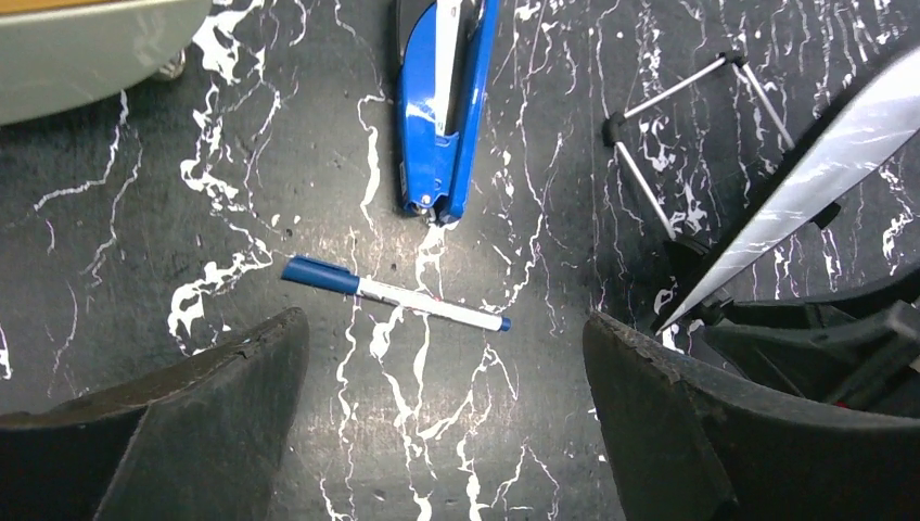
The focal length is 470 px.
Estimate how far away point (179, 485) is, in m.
0.078
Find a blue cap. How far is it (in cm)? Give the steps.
Position in the image: (311, 271)
Edges: (286, 266), (358, 284)
Apparent size = √((358 - 286)² + (284 - 266)²) = 74 px
Actual size ≈ 4.1 cm
Distance from the camera = focal length × actual size / apparent size = 470 × 4.1 / 74 = 26.0 cm
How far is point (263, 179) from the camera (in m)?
0.264
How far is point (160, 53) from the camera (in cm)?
20.0
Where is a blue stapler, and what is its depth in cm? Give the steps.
Position in the image: (445, 32)
Edges: (398, 112), (481, 112)
Apparent size = 481 - 398 = 83 px
Actual size ≈ 4.8 cm
Distance from the camera = focal length × actual size / apparent size = 470 × 4.8 / 83 = 27.2 cm
